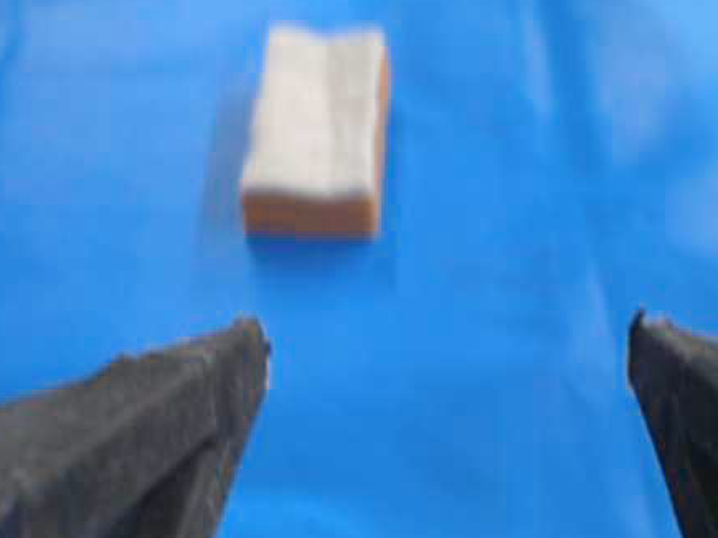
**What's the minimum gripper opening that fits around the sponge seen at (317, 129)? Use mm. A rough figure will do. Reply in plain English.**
Roughly 56mm.

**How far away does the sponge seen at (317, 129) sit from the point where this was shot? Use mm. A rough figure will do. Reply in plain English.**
446mm, roughly.

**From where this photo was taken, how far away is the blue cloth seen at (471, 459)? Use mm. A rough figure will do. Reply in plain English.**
It's roughly 374mm from the lens.

